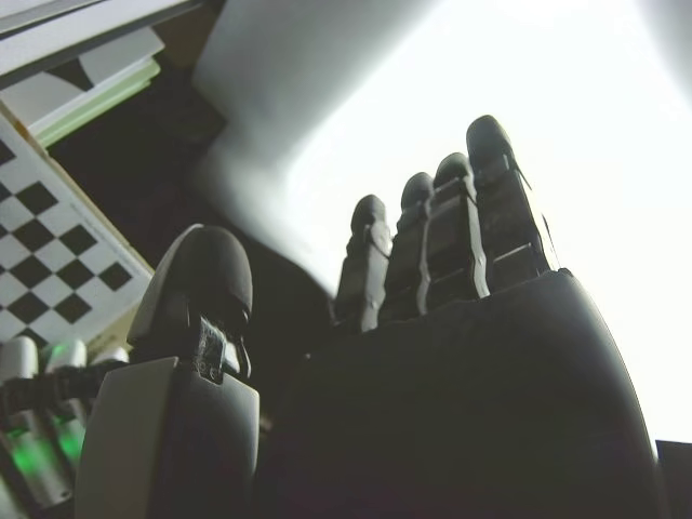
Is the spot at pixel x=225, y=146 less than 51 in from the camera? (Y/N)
Y

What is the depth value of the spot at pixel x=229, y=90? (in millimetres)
Approx. 468 mm

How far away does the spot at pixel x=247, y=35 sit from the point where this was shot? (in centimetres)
Approx. 41.3 cm

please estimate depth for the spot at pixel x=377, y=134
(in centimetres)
Approx. 42.7 cm

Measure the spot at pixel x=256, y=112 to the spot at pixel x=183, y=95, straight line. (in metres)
Approx. 0.095 m

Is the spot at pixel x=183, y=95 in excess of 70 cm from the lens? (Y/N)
N

